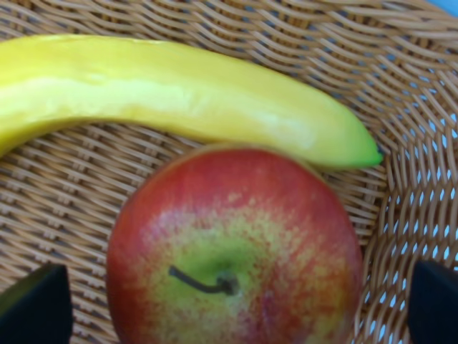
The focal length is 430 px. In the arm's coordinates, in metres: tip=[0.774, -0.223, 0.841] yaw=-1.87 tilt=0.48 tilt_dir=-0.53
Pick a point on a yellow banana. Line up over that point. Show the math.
Yellow banana: at (179, 94)
Where the gripper would land: (239, 281)
Offset right in the image ≈ -0.016 m
Offset up in the image ≈ 0.060 m
Image right, in the arm's axes = (cos(yaw), sin(yaw)) = (cos(-1.87), sin(-1.87)) = (-0.295, -0.956)
Image up, in the arm's axes = (-sin(yaw), cos(yaw)) = (0.956, -0.295)
Move = offset right · image right + offset up · image up = -0.016 · (-0.295, -0.956) + 0.060 · (0.956, -0.295) = (0.062, -0.002) m
New position = tip + move = (0.774, -0.223) + (0.062, -0.002) = (0.836, -0.225) m
Distance to move = √(0.062² + (-0.002)²) = 0.062 m
Lined up to begin with (within 0.02 m)? 0.062 ≥ 0.02, so no
